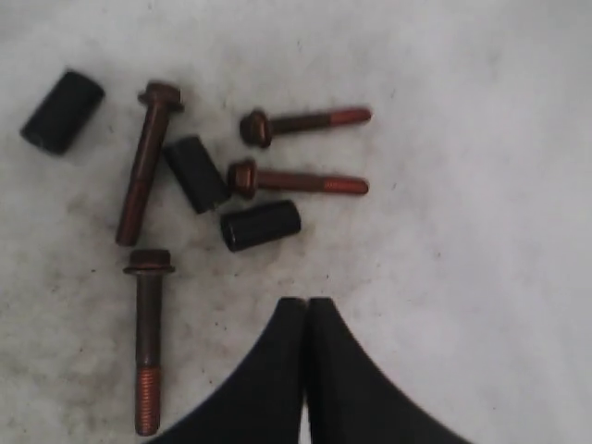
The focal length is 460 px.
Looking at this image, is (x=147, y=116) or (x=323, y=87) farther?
(x=323, y=87)

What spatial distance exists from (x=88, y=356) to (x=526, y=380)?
23.2 cm

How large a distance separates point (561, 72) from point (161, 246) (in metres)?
0.29

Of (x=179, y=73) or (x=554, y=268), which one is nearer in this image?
(x=179, y=73)

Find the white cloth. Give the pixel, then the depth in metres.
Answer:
(482,232), 0.269 metres

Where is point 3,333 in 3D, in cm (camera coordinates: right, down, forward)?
(-11.0, 4.9, 17.4)

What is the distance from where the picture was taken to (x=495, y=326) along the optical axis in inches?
10.28

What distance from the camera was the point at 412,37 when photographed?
276 mm

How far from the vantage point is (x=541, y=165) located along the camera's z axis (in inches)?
11.65

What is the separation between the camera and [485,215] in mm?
272

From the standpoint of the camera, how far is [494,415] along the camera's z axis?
25.2cm

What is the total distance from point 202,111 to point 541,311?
22.7cm

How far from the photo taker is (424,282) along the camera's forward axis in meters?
0.25

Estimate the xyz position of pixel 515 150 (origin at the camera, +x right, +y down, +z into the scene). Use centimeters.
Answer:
(13.8, -3.3, 29.0)

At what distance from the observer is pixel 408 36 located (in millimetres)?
275

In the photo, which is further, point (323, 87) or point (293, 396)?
point (323, 87)

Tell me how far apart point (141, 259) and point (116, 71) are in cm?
8.7

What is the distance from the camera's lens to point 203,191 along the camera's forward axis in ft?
0.65
